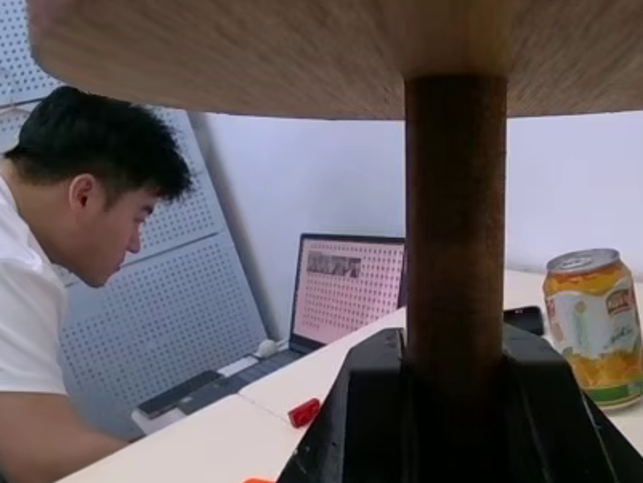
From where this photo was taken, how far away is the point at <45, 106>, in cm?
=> 90.5
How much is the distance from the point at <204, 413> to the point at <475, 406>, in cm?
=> 68.6
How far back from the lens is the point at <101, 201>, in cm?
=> 90.7
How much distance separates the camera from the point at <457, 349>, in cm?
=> 7.5
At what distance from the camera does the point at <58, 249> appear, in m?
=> 0.911
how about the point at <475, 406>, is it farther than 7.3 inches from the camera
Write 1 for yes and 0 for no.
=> 0
